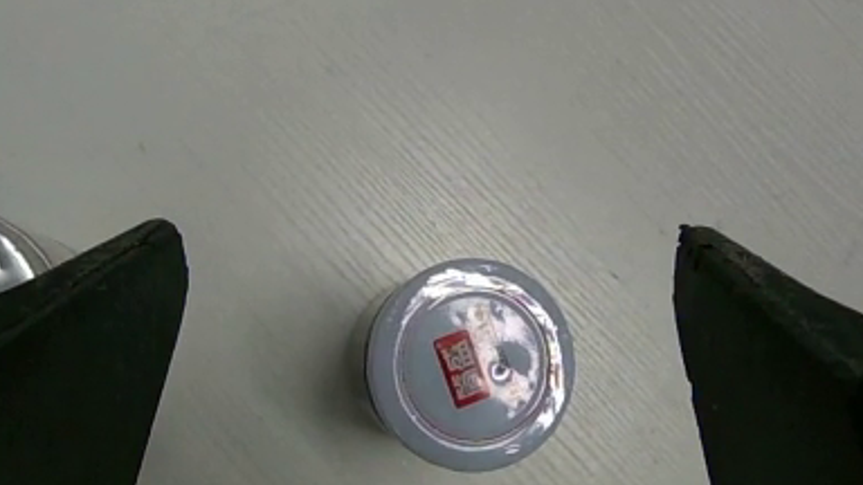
width across the small round container at x=466, y=342 (m): 0.06
